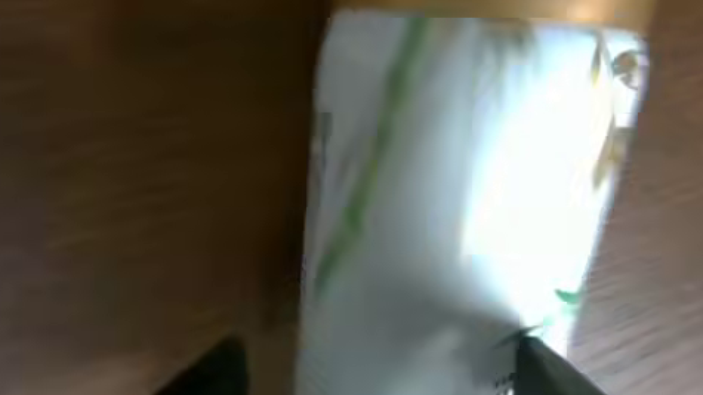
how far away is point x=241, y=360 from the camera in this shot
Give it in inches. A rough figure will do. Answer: 4
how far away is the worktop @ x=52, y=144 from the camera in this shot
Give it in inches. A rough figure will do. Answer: 3
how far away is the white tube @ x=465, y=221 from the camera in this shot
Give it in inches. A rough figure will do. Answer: 3
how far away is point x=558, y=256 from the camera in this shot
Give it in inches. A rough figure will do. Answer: 3
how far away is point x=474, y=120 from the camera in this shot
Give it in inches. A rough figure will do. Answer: 3
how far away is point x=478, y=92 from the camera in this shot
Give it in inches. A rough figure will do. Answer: 3
